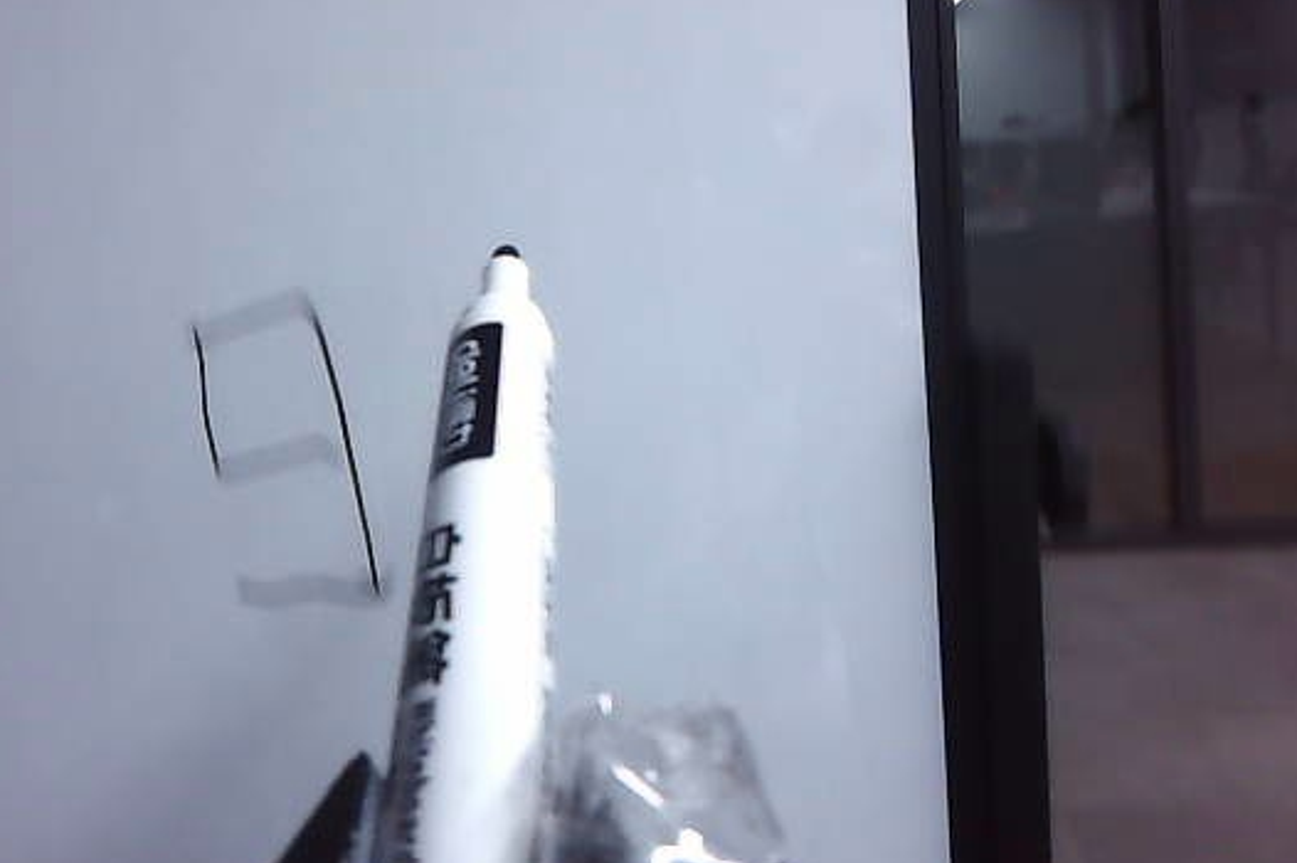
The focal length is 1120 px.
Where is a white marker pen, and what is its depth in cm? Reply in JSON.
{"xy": [462, 795], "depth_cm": 8.8}
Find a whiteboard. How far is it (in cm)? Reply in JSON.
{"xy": [161, 43], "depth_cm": 45.6}
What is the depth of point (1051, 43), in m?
2.741
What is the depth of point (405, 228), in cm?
44.6
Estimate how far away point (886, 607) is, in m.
0.449
